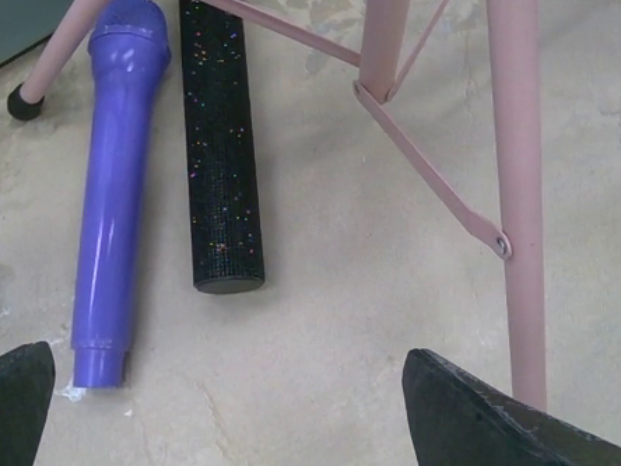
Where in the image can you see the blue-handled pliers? no blue-handled pliers in this image
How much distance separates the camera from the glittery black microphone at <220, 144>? 33.4cm
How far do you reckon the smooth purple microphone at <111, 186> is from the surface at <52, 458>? 15.2cm
